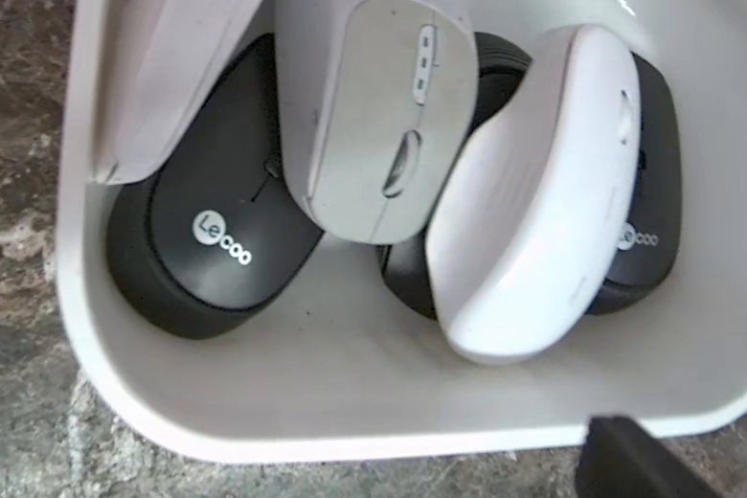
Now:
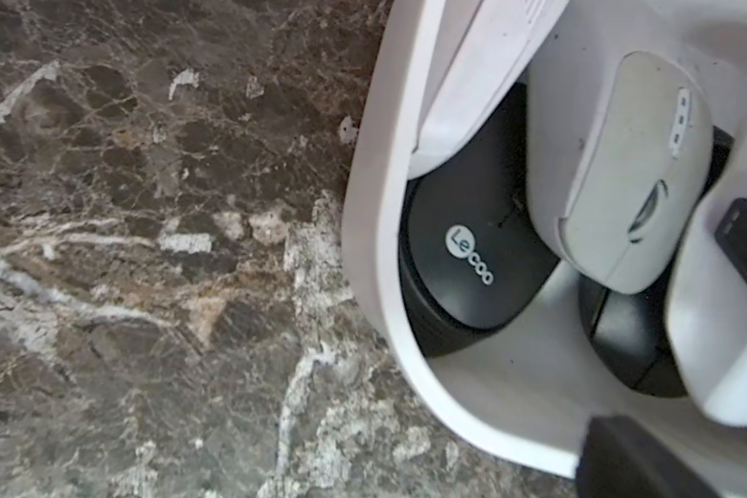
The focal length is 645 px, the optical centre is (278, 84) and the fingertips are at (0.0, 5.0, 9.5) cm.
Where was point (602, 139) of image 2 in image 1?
[336, 107]
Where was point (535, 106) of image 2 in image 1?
[282, 66]
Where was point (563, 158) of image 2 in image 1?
[302, 131]
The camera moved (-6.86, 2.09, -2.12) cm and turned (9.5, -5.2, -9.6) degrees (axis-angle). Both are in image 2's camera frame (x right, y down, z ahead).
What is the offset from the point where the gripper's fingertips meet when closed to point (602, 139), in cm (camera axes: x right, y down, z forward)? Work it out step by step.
Same point in image 1: (336, 107)
Lens distortion: small
With the camera's turn undone = (336, 107) rotated by (-9.5, 5.2, 9.6) degrees = (383, 231)
Shift in x = 383 - 602 = -219 px
Pixels from centre = 383 - 278 = 105 px
Depth = (focal length * move right - pixels from centre * move ahead) / shift = (645 * (-6.86) - 105 * (-2.12)) / (-219) = (-4424.7 - (-222.6)) / (-219) = -4202.1 / (-219) = 19.2 cm
Right of the camera = (x - centre x) * depth / focal length = (602 - 278) * 19.2 / 645 = 9.6 cm
Down from the camera = (y - centre y) * depth / focal length = (139 - 84) * 19.2 / 645 = 1.6 cm
From the fingertips = (right, down, depth) - fingertips = (9.6, 1.6, 19.2) - (0.0, 5.0, 9.5) = (9.6, -3.4, 9.7) cm
Between the fingers? no
